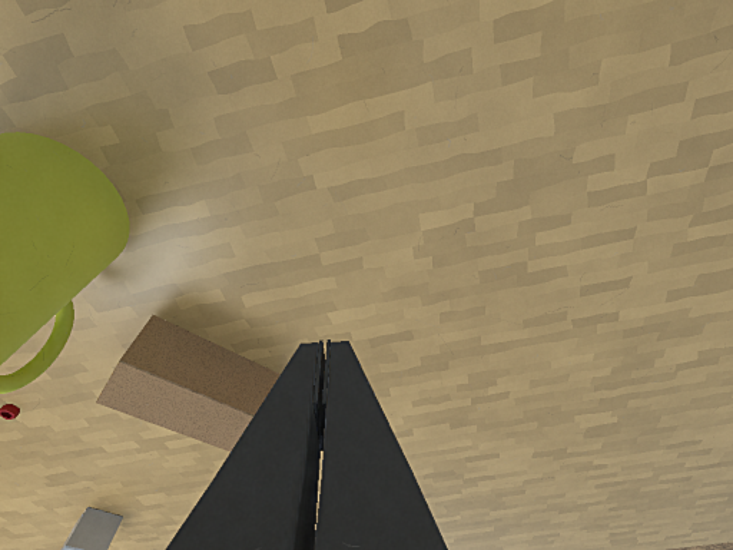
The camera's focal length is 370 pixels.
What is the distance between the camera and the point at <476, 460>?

about 399 mm

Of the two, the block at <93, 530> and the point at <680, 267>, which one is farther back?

the block at <93, 530>

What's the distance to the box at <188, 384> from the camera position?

about 259 mm

